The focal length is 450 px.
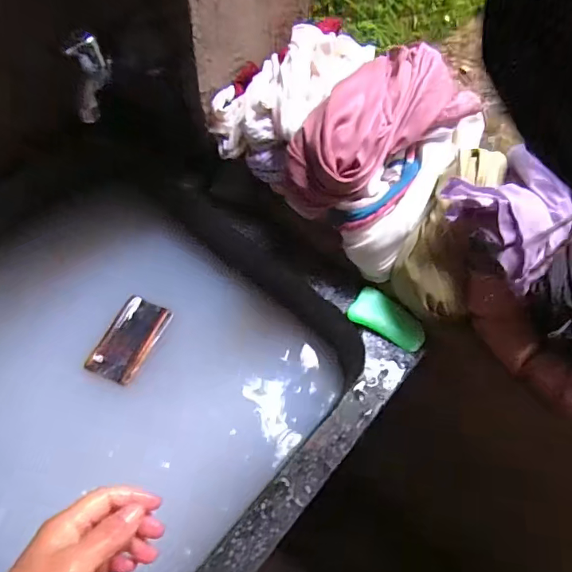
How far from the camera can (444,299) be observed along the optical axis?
46.5cm

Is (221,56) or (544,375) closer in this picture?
(544,375)

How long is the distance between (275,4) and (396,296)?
0.375 metres

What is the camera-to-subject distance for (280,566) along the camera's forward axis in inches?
43.32

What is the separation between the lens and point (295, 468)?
44.2 cm

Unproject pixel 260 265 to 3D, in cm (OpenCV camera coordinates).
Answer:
(-3.8, -3.0, 67.1)

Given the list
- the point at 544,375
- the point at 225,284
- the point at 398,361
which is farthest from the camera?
the point at 225,284

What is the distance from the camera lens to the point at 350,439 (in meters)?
0.460

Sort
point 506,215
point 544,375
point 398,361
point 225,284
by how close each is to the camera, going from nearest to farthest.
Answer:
point 506,215, point 544,375, point 398,361, point 225,284

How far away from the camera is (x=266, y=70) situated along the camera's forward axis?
552mm

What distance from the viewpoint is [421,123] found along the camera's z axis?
1.624 feet

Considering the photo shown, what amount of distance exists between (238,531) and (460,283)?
31.7 centimetres

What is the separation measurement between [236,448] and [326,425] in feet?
0.926

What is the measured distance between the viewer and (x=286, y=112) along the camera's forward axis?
49.8 centimetres

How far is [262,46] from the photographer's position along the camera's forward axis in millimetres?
568

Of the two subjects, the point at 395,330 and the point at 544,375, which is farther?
the point at 395,330

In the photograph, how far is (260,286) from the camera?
0.681 m

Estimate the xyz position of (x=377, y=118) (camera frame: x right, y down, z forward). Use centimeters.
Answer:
(8.8, -16.2, 43.7)

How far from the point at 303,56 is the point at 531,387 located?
0.437 metres

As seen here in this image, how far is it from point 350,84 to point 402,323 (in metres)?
0.265

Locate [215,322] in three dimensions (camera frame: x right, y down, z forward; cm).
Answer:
(-10.5, 5.4, 67.7)

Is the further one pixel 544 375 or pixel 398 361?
pixel 398 361

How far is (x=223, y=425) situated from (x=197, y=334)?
15.0cm
